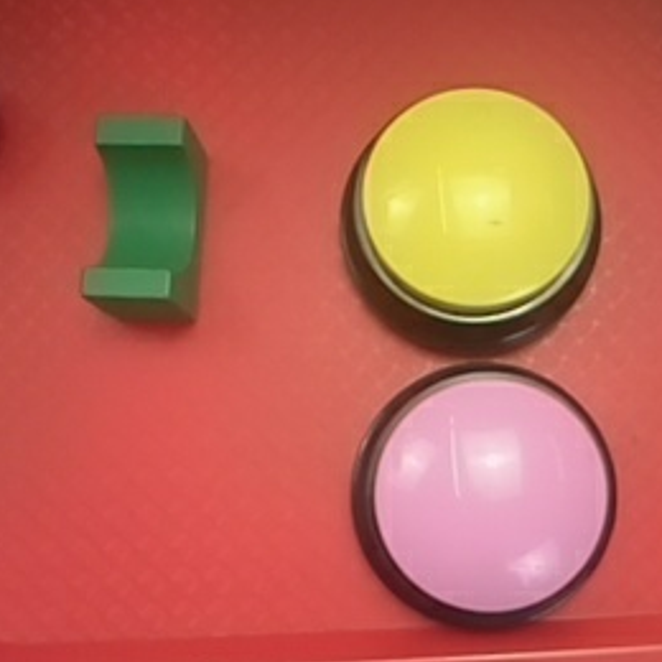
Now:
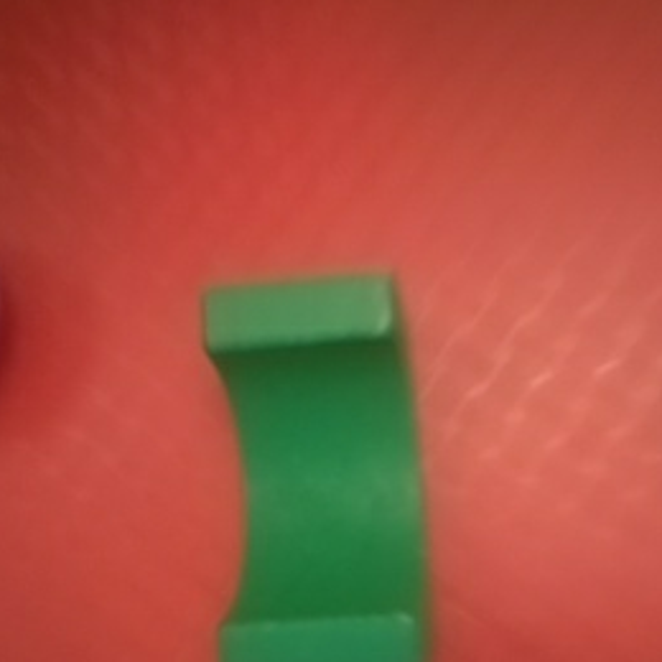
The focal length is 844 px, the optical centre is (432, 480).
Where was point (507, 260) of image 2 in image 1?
[266, 128]
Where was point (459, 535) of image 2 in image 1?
[220, 265]
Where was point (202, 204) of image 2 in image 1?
[110, 81]
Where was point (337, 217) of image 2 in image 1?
[180, 95]
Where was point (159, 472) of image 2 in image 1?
[68, 217]
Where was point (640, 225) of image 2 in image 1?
[338, 118]
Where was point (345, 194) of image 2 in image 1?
[186, 84]
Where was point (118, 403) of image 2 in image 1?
[51, 179]
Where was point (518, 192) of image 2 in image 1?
[277, 93]
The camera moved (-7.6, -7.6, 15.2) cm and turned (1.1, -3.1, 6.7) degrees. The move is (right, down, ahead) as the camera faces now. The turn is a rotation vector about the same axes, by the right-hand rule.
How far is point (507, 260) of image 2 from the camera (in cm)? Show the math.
Same point in image 1: (266, 128)
Lens distortion: small
Without the rotation = (266, 128) rotated by (-1.1, 3.1, -6.7) degrees = (276, 169)
Disparity in x = 276 - 507 = -231 px
Pixels from centre = 276 - 432 = -156 px
Depth = (focal length * move right - pixels from centre * move ahead) / disparity = (844 * (-7.6) - (-156) * 15.2) / (-231) = (-6414.4 - (-2371.2)) / (-231) = -4043.2 / (-231) = 17.5 cm
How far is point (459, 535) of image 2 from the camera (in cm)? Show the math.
Same point in image 1: (220, 265)
Lens distortion: small
Without the rotation = (220, 265) rotated by (-1.1, 3.1, -6.7) degrees = (246, 308)
Disparity in y = 308 - 535 = -227 px
Pixels from centre = 308 - 480 = -172 px
Depth = (focal length * move down - pixels from centre * move ahead) / disparity = (844 * (-7.6) - (-172) * 15.2) / (-227) = (-6414.4 - (-2614.4)) / (-227) = -3800 / (-227) = 16.7 cm
